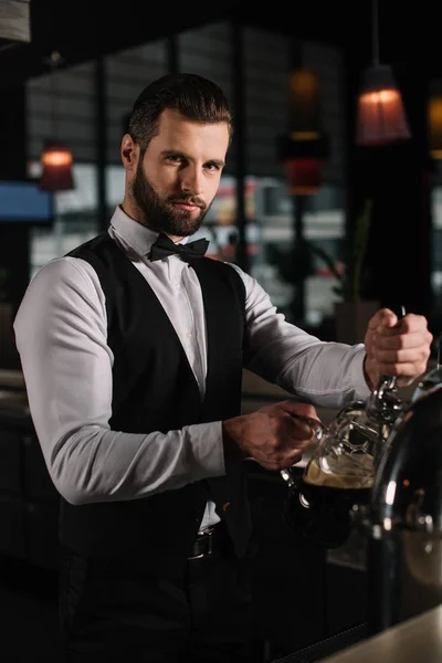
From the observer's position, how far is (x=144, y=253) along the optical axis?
1723 millimetres

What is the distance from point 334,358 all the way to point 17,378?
345 cm

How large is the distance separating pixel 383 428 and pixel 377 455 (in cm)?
4

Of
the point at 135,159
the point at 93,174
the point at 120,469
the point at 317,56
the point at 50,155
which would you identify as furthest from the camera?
the point at 317,56

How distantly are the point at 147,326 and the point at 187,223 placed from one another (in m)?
0.19

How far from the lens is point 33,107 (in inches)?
423

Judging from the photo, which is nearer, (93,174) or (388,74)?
(388,74)

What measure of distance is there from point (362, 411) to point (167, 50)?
9.70 metres

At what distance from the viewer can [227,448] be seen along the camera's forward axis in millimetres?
1399

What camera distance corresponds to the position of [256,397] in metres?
3.50

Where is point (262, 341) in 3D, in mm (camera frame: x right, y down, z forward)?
(85, 21, 1901)

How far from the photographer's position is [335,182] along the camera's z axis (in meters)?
12.1

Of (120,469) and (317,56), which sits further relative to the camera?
(317,56)

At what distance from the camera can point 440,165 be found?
9516 millimetres

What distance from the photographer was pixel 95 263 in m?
1.65

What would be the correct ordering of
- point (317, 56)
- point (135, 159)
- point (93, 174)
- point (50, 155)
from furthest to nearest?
1. point (317, 56)
2. point (93, 174)
3. point (50, 155)
4. point (135, 159)

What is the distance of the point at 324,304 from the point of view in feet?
36.3

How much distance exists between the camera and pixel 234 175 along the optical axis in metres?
10.9

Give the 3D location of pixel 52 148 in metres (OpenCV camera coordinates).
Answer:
(-1.49, -1.61, 8.22)

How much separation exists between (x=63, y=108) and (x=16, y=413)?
6.34 m

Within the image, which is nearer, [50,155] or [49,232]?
[50,155]

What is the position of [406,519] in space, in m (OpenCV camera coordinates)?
(0.18, 0.18, 0.90)

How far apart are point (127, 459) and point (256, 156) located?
32.8 ft
